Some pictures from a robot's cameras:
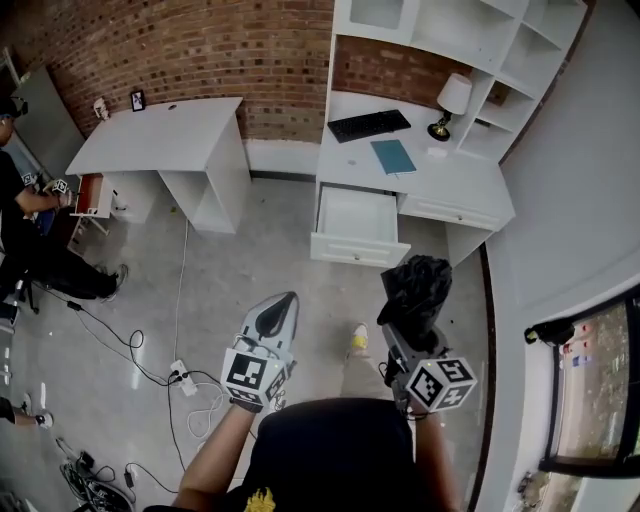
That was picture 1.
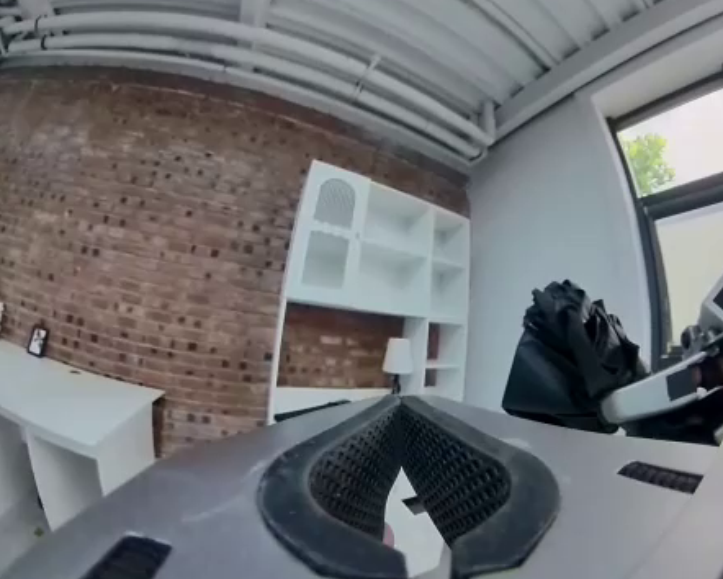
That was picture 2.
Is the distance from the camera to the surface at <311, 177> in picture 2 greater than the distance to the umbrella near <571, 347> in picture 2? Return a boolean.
true

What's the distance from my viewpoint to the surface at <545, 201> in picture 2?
120.5 centimeters

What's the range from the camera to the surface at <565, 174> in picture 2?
107.7 centimeters

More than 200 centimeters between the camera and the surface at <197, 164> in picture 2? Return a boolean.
false

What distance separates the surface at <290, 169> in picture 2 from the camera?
135.3 centimeters

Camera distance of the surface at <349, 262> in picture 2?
110.1 centimeters

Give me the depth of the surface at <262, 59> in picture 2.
103.5 centimeters

